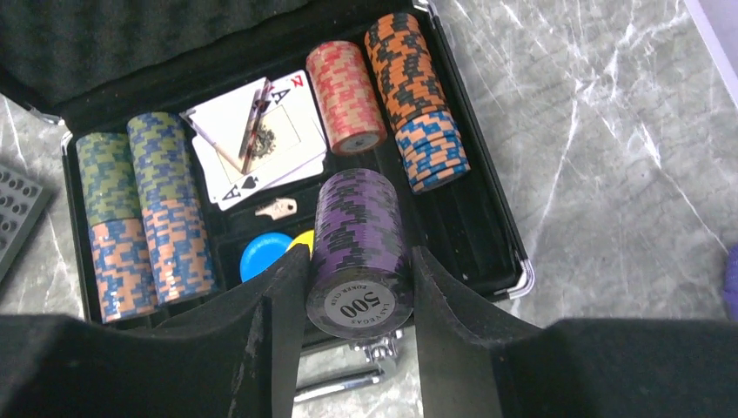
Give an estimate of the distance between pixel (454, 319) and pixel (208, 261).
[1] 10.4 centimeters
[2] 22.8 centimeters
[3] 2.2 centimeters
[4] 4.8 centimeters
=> 2
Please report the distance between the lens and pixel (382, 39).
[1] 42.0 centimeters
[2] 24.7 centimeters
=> 2
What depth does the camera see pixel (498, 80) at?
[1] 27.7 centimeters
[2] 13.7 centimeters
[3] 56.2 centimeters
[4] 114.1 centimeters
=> 1
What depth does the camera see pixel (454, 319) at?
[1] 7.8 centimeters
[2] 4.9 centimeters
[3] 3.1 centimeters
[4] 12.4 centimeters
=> 1
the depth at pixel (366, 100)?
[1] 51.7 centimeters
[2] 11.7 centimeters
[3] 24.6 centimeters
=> 3
